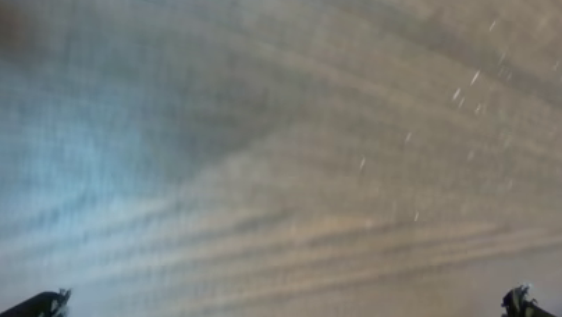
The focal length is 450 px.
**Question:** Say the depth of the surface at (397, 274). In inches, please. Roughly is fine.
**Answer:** 10 inches

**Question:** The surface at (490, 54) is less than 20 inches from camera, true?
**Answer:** yep

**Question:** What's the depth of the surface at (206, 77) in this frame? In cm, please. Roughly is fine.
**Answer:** 14 centimeters

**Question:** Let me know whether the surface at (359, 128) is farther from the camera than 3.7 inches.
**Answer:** yep

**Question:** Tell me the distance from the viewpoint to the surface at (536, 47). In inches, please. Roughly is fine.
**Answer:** 8 inches

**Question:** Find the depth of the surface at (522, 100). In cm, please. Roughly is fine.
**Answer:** 22 centimeters

